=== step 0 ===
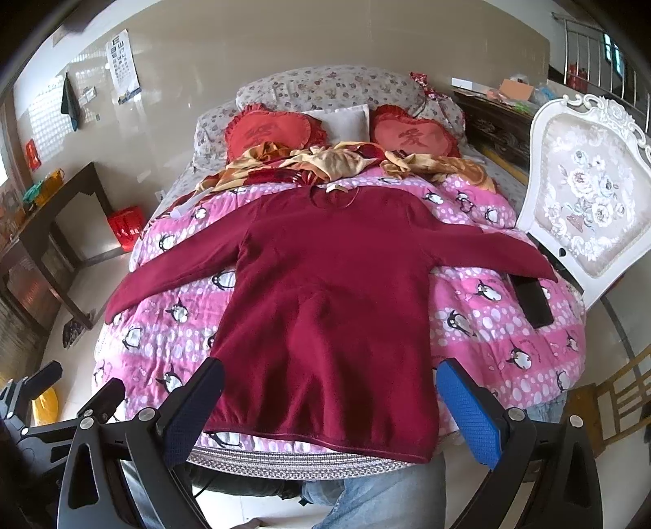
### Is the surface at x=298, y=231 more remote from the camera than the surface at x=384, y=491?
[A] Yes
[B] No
[A] Yes

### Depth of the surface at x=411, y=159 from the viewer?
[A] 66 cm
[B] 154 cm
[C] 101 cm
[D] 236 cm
[A] 66 cm

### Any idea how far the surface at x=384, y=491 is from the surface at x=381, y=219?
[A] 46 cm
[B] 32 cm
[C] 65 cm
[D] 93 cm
[A] 46 cm

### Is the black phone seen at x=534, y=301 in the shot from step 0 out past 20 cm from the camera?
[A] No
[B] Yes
[B] Yes

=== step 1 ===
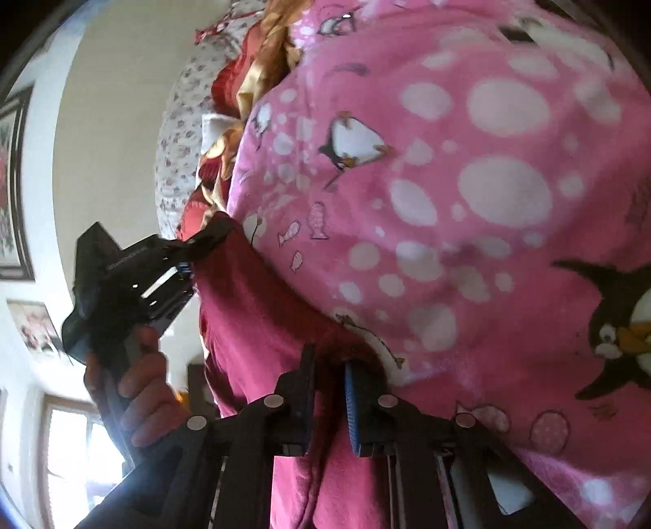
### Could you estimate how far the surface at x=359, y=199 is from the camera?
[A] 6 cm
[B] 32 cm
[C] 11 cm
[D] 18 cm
[C] 11 cm

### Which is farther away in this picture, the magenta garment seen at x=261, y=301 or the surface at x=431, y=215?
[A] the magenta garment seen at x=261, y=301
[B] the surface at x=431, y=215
[A] the magenta garment seen at x=261, y=301

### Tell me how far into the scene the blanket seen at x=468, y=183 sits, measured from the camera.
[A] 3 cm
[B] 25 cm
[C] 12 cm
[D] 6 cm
[D] 6 cm

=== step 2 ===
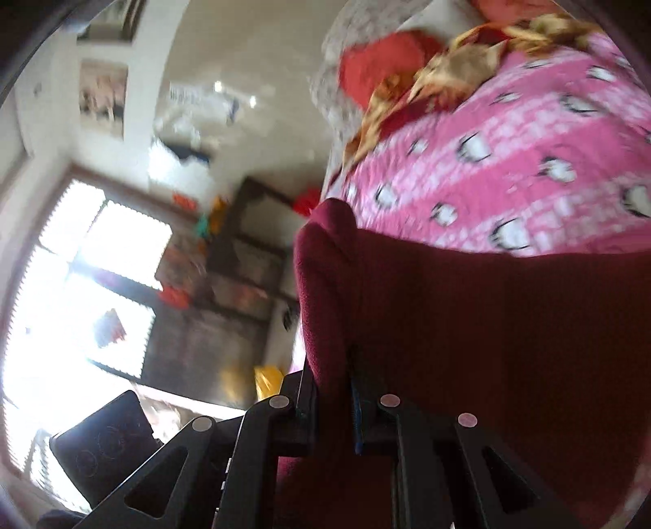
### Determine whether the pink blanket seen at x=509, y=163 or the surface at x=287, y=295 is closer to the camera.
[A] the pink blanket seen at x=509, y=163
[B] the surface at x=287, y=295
[A] the pink blanket seen at x=509, y=163

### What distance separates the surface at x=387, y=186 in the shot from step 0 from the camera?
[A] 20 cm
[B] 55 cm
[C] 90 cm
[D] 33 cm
[B] 55 cm

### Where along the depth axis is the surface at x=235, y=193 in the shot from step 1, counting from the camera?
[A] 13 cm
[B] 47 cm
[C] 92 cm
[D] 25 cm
[D] 25 cm

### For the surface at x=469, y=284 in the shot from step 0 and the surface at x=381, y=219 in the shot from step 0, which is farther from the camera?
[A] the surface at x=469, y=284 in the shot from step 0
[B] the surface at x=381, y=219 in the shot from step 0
[B] the surface at x=381, y=219 in the shot from step 0

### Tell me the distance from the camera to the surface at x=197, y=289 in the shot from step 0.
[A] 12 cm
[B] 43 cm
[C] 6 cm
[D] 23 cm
[B] 43 cm

